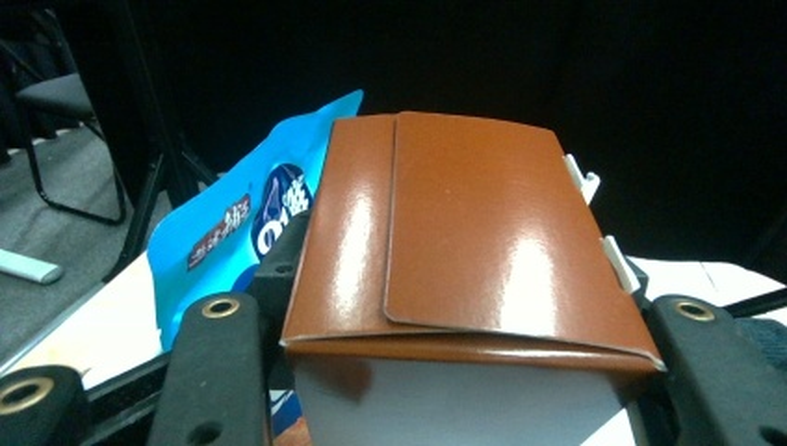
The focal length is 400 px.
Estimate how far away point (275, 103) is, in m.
1.21
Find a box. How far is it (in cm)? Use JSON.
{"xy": [466, 337], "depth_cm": 6.4}
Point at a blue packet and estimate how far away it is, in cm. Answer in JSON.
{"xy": [212, 240], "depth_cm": 14.2}
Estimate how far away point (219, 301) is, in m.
0.07
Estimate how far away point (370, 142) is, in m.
0.10
